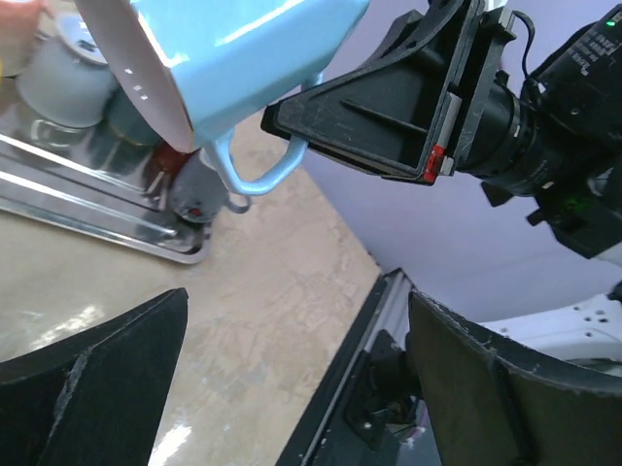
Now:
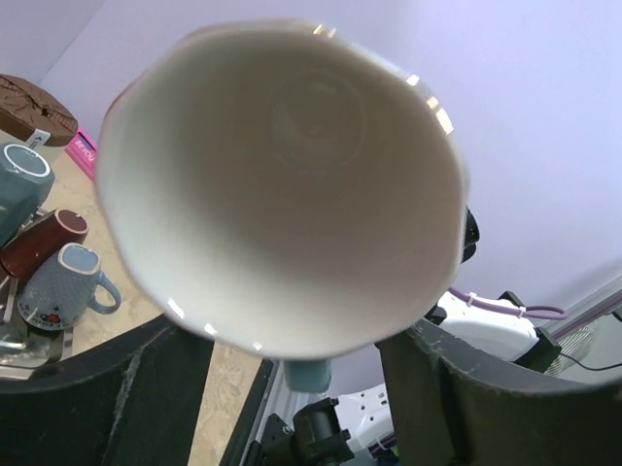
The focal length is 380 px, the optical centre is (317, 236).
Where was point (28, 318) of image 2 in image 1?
[177, 210]
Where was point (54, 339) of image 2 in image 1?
[197, 230]
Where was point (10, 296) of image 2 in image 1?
[163, 189]
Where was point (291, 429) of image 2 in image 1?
[399, 346]
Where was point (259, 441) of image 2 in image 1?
[367, 351]
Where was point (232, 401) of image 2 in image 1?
[345, 311]
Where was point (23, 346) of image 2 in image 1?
[175, 232]
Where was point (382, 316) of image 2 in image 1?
moved
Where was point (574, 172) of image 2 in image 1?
out of view
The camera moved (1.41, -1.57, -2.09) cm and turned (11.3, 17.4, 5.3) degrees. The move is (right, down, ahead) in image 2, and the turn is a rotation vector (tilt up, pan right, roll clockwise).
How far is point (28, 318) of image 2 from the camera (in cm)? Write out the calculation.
Match in image 1: (177, 210)
Lens distortion: small
Without the rotation = (177, 210) rotated by (-11.3, -17.4, -5.3) degrees = (23, 310)
Parallax in y = 310 - 318 = -8 px, too small to triangulate
Estimated depth ~ 41.8 cm
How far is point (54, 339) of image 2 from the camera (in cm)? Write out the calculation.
Match in image 1: (197, 230)
Lens distortion: small
Without the rotation = (197, 230) rotated by (-11.3, -17.4, -5.3) degrees = (51, 331)
Parallax in y = 331 - 339 = -8 px, too small to triangulate
Estimated depth ~ 43.3 cm
